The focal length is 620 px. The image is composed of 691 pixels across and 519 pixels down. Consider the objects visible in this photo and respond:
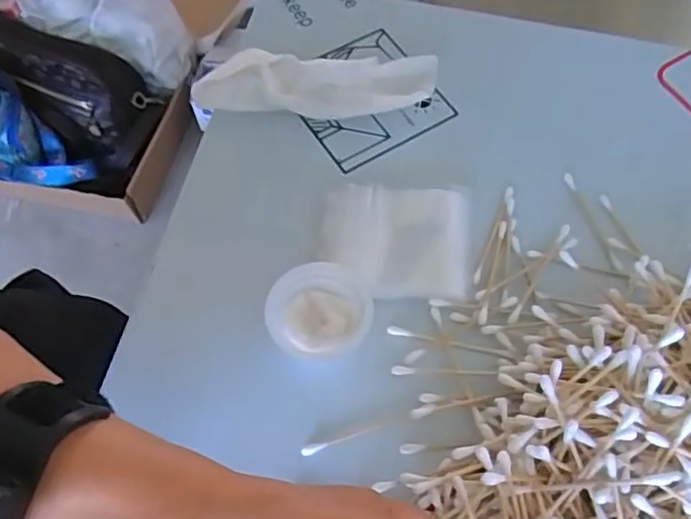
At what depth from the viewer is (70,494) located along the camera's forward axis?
0.236 m

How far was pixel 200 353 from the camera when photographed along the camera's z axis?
2.062ft

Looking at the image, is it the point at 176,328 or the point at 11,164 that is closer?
the point at 176,328

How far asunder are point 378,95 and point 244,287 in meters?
0.265

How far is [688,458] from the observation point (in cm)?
24.9

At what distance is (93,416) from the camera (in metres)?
0.254

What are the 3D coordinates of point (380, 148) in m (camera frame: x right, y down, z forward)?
(0.024, -0.074, 0.419)

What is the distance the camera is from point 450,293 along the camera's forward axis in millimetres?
345

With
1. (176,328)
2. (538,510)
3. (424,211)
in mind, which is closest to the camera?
(538,510)

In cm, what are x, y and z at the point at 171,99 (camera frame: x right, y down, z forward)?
(-24.9, -23.0, 92.8)

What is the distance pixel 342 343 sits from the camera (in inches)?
12.71

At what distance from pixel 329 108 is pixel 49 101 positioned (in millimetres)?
642

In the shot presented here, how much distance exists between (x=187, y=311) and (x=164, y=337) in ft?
0.130

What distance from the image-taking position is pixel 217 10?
1211mm

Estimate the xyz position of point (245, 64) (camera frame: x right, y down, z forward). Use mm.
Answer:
(-62, -122, 400)

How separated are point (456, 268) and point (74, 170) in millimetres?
676

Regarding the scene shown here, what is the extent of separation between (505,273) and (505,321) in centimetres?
3.1

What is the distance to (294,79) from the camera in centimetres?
40.2

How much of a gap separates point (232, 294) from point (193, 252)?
5.3 centimetres

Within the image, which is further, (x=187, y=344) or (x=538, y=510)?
(x=187, y=344)

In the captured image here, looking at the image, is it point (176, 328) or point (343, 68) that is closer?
point (343, 68)

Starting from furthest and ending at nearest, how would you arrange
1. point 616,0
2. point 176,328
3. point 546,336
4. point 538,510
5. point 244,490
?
point 176,328
point 616,0
point 546,336
point 538,510
point 244,490

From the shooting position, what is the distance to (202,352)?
62.9cm
